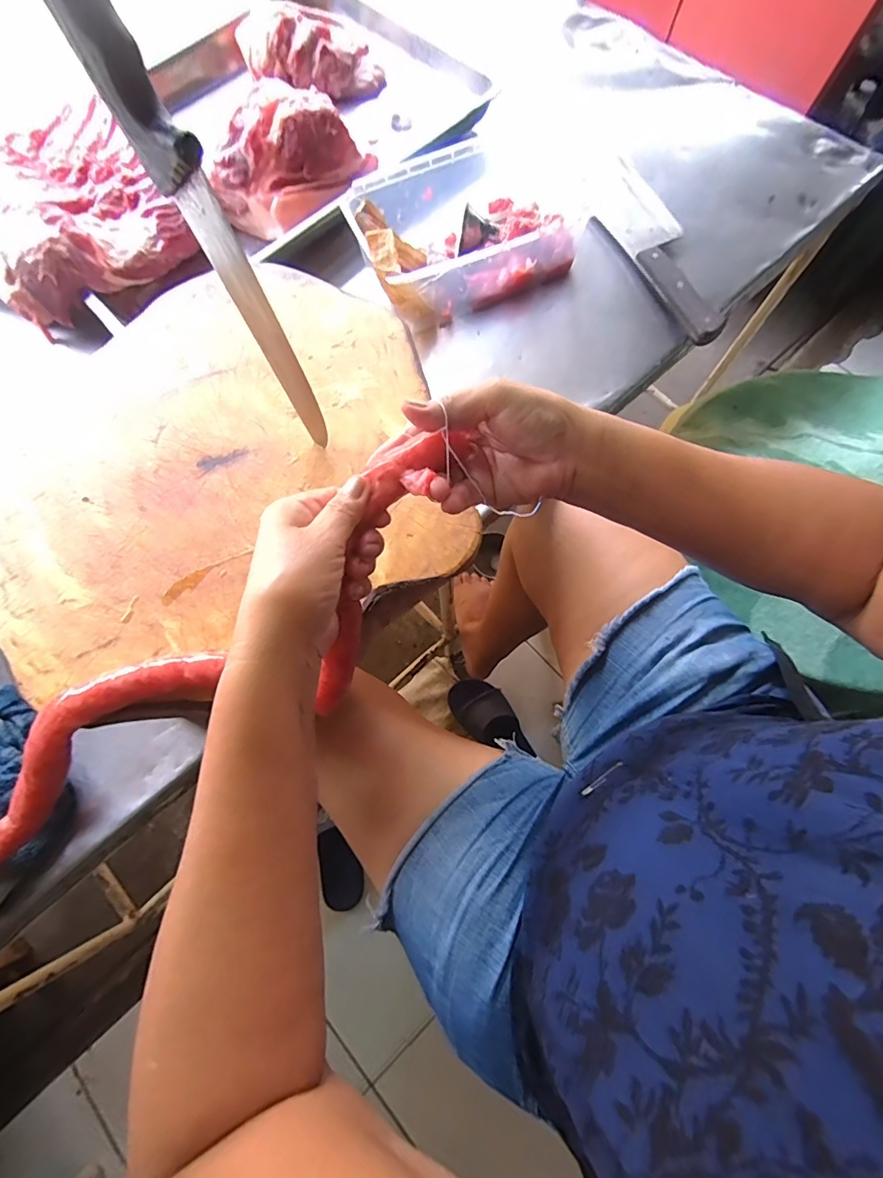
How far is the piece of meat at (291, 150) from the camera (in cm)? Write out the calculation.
Edges: (218, 201), (337, 108)
Physical size ≈ 17.8 cm
Apparent size = sqrt((337 - 218)^2 + (201 - 108)^2) = 151 px
Focal length ≈ 480 px
Depth = focal length * physical size / apparent size = 480 * 17.8 / 151 = 56.6 cm
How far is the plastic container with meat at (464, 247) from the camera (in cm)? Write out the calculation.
Edges: (364, 259), (571, 179)
Physical size ≈ 25.2 cm
Apparent size = sqrt((571 - 364)^2 + (259 - 179)^2) = 222 px
Depth = focal length * physical size / apparent size = 480 * 25.2 / 222 = 54.5 cm
